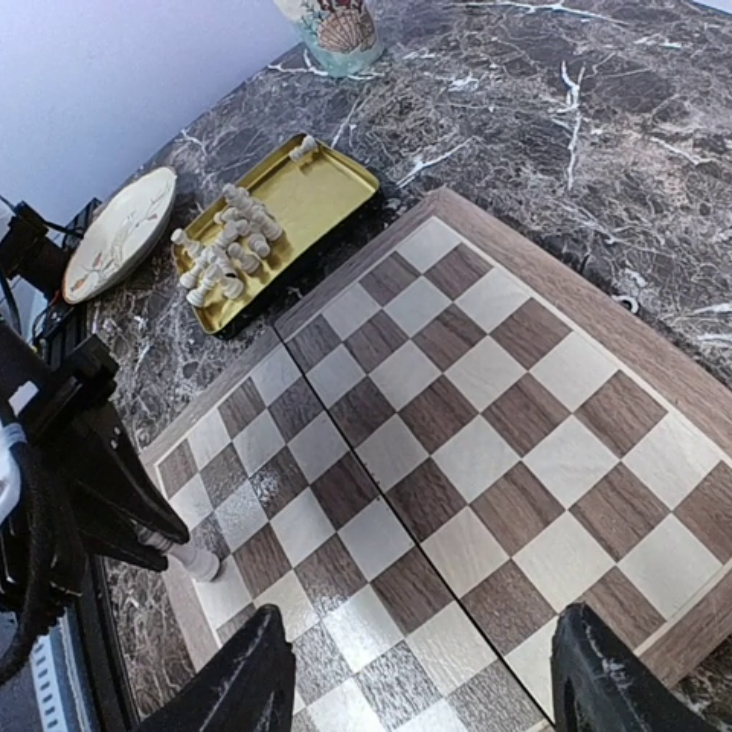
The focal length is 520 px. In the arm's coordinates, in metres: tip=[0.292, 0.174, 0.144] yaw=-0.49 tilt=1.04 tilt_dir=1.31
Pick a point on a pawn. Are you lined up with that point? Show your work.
Pawn: at (195, 563)
Spot straight below the gripper: (526, 640)
Offset right in the picture: about -0.166 m
Offset up in the picture: about 0.036 m
Picture right, in the arm's axes = (cos(yaw), sin(yaw)) = (cos(-0.49), sin(-0.49)) = (0.882, -0.471)
Picture up, in the arm's axes = (-sin(yaw), cos(yaw)) = (0.471, 0.882)
Move = offset right * picture right + offset up * picture up = -0.166 * (0.882, -0.471) + 0.036 * (0.471, 0.882) = (-0.129, 0.110) m
New position = tip + move = (0.292, 0.174) + (-0.129, 0.110) = (0.163, 0.284) m
Distance to move = sqrt((-0.129)^2 + 0.110^2) = 0.170 m
Lined up (within 0.02 m)? 0.170 >= 0.02, so no
